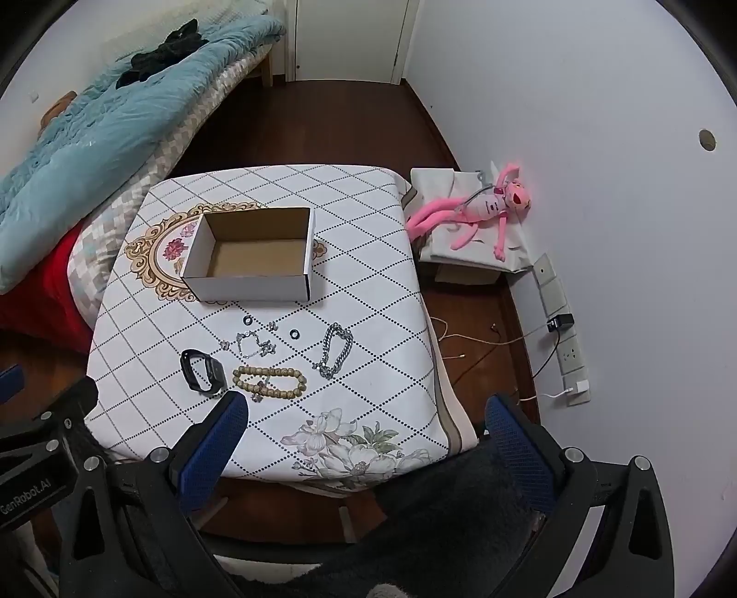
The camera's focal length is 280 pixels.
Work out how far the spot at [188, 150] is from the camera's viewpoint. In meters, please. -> ~1.171 m
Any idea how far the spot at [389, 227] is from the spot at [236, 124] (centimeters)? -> ~152.9 cm
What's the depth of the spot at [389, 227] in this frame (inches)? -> ~19.0 in
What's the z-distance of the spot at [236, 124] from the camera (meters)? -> ~1.309 m
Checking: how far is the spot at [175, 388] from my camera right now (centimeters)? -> ~32.5 cm
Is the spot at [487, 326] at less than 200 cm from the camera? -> yes
